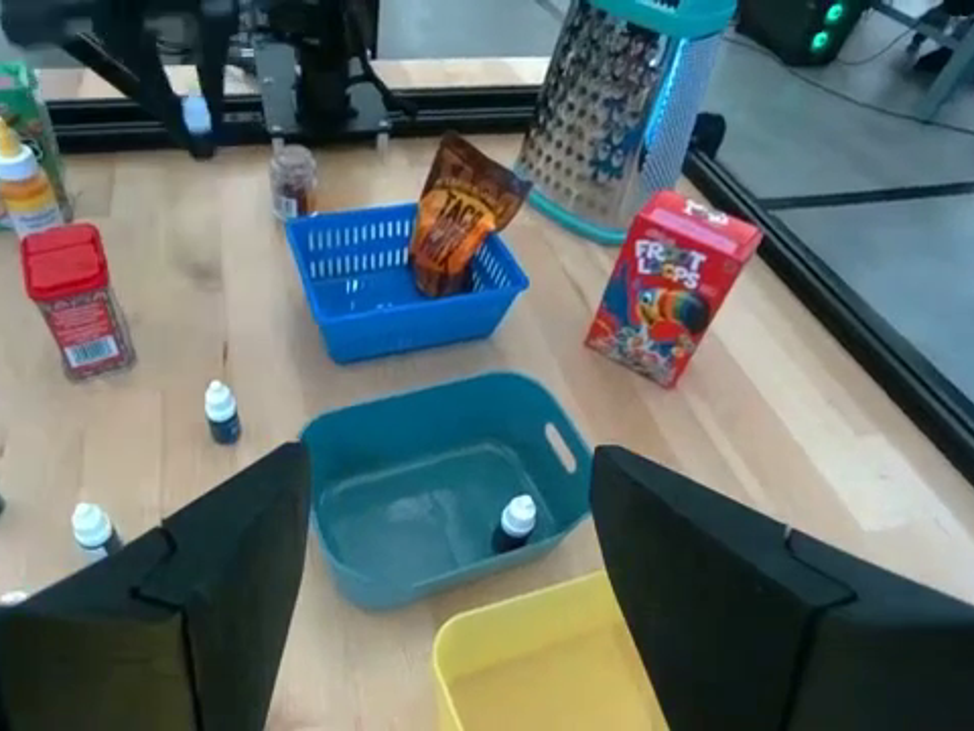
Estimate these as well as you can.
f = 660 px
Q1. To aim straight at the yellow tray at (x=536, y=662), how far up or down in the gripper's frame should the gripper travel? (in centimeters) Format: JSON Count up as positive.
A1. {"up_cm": -21.0}

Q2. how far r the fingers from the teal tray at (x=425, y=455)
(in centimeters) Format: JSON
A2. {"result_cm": 31.2}

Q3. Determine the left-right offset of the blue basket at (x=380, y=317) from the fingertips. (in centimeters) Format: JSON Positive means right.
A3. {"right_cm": -2.1}

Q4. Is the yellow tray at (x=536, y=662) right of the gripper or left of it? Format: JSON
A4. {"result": "right"}

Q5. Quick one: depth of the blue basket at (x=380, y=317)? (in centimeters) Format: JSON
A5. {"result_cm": 43.2}

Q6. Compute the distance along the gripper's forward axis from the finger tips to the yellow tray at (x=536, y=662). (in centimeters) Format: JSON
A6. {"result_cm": 16.9}

